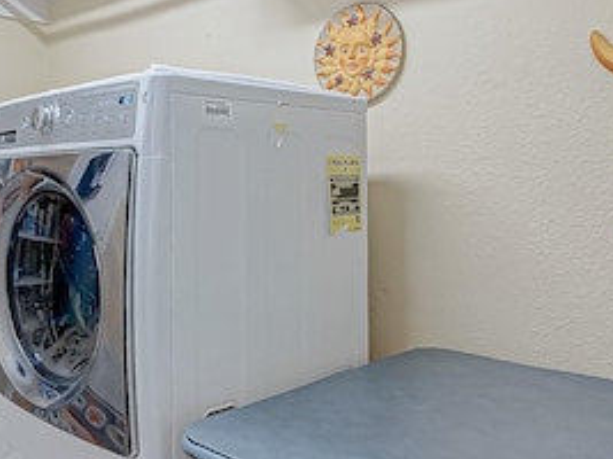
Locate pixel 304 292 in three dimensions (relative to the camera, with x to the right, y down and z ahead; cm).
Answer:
(-2, 14, 159)

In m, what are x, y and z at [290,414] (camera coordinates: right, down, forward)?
(-0.04, 0.35, 1.32)

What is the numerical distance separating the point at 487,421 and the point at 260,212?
586 millimetres

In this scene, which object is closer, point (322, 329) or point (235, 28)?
point (322, 329)

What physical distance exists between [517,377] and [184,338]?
2.58 ft

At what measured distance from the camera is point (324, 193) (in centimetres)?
165

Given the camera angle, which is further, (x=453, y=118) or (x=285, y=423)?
(x=453, y=118)

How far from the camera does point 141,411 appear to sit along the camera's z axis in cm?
123

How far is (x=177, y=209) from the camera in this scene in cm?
125

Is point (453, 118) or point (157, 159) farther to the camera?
point (453, 118)

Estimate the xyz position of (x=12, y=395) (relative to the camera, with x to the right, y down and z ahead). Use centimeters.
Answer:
(-72, 41, 151)

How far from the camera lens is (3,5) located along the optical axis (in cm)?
279

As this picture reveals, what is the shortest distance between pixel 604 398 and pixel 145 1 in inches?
81.2

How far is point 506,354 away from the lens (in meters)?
1.85

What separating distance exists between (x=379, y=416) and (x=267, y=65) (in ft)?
4.29

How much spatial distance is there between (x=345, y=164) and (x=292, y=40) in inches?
25.7

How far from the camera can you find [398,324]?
2.02 metres

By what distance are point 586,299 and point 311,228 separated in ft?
2.17

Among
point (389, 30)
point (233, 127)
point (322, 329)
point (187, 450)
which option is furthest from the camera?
point (389, 30)

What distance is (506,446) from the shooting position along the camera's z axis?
1221 millimetres

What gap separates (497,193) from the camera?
1.84 m

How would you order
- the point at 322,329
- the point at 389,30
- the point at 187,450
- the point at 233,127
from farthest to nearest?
the point at 389,30
the point at 322,329
the point at 233,127
the point at 187,450

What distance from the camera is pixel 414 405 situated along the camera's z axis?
1.41 meters
